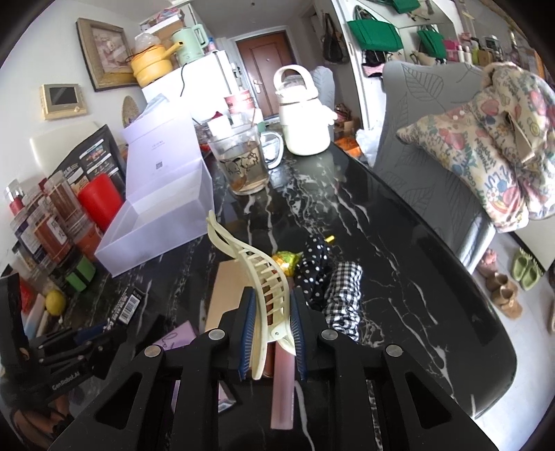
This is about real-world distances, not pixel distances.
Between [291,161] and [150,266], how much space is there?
0.337 meters

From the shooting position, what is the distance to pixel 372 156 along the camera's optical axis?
168.7 centimetres

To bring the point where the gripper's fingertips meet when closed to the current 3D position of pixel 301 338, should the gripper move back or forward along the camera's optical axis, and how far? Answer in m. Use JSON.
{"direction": "back", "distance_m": 0.052}

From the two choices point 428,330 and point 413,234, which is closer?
point 428,330

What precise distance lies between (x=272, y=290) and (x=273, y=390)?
0.079 m

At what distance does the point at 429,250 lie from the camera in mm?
177

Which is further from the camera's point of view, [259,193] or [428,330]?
[259,193]

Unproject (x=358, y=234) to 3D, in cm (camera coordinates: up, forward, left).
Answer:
(0.2, 22.5, -9.6)

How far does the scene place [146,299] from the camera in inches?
9.47

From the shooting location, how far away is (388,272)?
178mm

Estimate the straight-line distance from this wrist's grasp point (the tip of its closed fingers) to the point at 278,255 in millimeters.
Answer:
73

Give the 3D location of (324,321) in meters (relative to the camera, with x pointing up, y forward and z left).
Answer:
(-0.038, 0.088, -0.023)

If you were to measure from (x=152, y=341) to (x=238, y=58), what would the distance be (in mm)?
4143

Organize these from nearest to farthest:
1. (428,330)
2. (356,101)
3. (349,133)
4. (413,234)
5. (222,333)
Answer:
(222,333) < (428,330) < (413,234) < (356,101) < (349,133)

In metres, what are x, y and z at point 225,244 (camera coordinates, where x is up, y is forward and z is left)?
(-0.005, 0.138, 0.031)

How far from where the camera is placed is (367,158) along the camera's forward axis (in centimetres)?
170.8

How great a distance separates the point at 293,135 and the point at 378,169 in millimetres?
273

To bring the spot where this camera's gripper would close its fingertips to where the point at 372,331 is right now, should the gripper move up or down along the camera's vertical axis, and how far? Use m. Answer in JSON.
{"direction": "down", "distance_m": 0.038}

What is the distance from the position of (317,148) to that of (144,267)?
1.302 ft

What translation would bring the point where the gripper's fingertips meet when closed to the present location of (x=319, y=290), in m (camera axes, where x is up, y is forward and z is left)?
(-0.007, 0.035, -0.037)

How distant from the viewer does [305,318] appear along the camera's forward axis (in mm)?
89

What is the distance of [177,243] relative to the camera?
307mm

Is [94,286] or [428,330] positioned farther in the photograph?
[94,286]

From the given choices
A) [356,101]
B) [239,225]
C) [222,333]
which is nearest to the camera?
[222,333]

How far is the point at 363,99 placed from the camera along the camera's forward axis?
154.6cm

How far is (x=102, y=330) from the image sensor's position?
6.47 inches

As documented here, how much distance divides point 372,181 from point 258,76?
3902 millimetres
